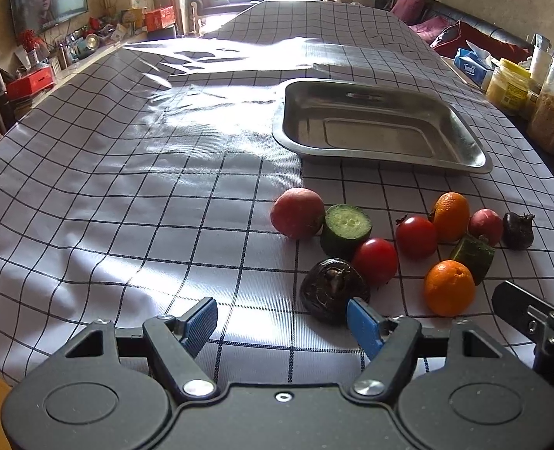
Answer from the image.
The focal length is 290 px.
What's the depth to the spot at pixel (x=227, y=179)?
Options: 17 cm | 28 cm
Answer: 28 cm
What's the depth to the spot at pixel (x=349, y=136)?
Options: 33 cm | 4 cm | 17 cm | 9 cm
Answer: 33 cm
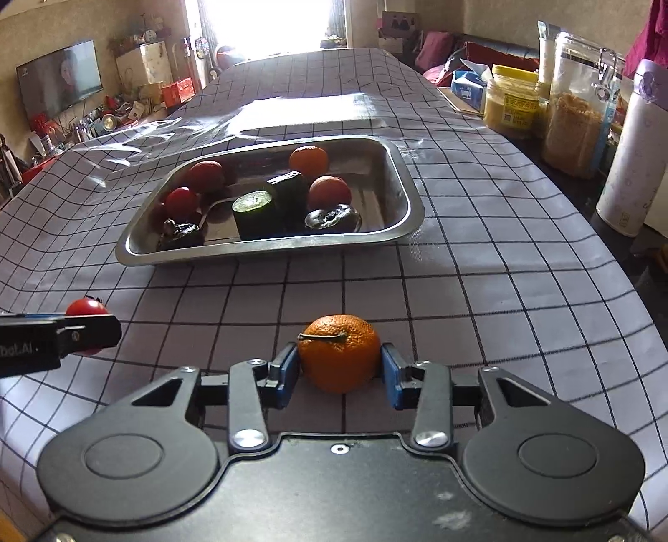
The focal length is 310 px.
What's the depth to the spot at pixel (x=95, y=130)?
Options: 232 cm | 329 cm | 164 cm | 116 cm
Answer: 232 cm
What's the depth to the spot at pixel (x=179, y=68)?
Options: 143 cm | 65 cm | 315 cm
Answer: 315 cm
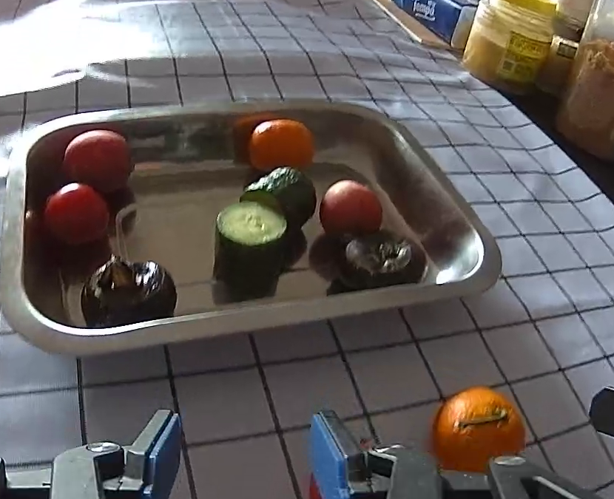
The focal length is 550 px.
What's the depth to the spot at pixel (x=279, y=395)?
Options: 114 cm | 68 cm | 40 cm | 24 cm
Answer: 24 cm
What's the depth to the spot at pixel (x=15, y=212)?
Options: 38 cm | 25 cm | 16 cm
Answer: 25 cm
